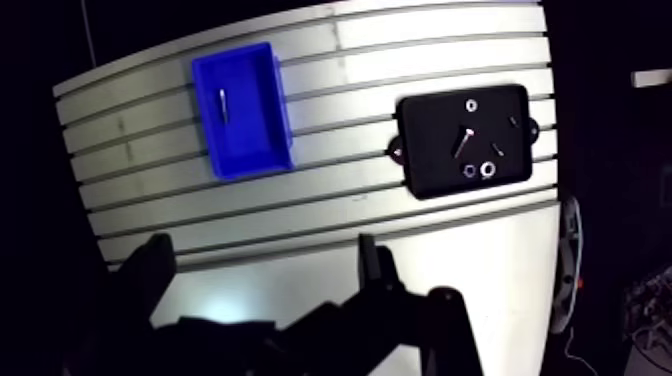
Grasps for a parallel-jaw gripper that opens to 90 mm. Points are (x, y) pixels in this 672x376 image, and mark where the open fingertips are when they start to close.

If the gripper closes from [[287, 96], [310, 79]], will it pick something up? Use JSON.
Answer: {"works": false, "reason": "finger_hits_object"}

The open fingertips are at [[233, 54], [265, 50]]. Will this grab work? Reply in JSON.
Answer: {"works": false, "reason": "too_narrow"}

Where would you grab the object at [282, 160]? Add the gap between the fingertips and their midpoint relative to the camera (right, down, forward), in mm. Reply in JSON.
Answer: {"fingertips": [[269, 99], [294, 111]], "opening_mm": 36, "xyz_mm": [-64, -118, 477]}

